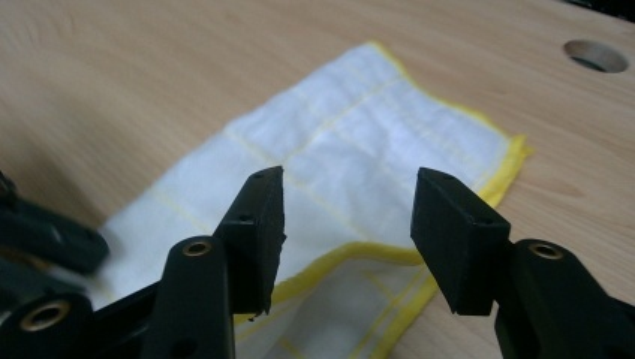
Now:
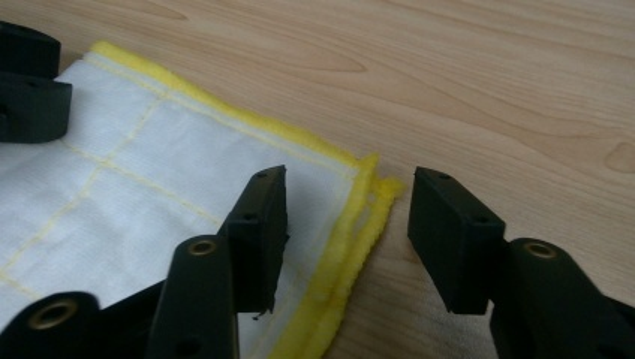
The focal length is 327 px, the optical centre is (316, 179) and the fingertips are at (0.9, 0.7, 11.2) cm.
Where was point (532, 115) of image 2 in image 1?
[612, 136]
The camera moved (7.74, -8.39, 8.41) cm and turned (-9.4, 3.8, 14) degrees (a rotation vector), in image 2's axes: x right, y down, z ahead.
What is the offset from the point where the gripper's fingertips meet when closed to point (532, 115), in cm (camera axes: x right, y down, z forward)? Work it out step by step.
Same point in image 1: (612, 136)
Lens distortion: small
Corrected for the turn = (612, 136) rotated by (9.4, -3.8, -14) degrees = (564, 15)
Parallax in y = 15 - 115 = -100 px
Pixels from centre = 15 - 179 = -164 px
Depth = (focal length × move down - pixels from centre × move ahead) / parallax = (327 × (-8.39) - (-164) × 8.41) / (-100) = (-2743.53 - (-1379.24)) / (-100) = -1364.29 / (-100) = 13.6 cm
Right of the camera = (x - centre x) × depth / focal length = (532 - 316) × 13.6 / 327 = 9.0 cm
Down from the camera = (y - centre y) × depth / focal length = (115 - 179) × 13.6 / 327 = -2.7 cm
Offset = (right, down, depth) - fingertips = (9.0, -2.7, 13.6) - (0.9, 0.7, 11.2) = (8.1, -3.4, 2.4) cm
Would closing now pinch that exact spot? no
